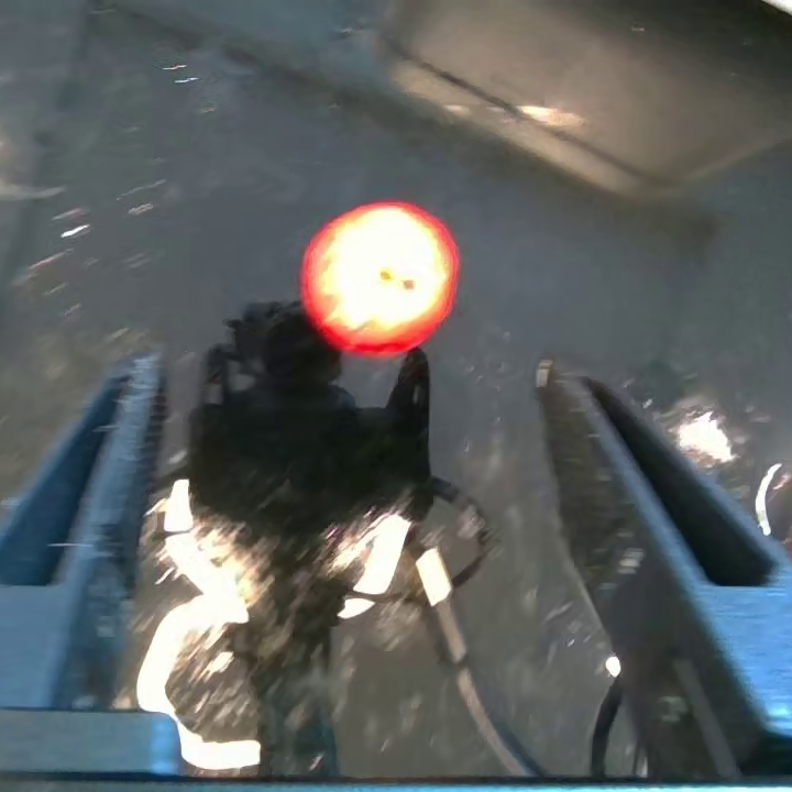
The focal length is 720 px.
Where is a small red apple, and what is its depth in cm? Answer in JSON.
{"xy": [383, 254], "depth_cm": 15.7}
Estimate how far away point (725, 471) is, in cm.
19.3
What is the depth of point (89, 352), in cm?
18.7
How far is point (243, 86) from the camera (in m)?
0.184
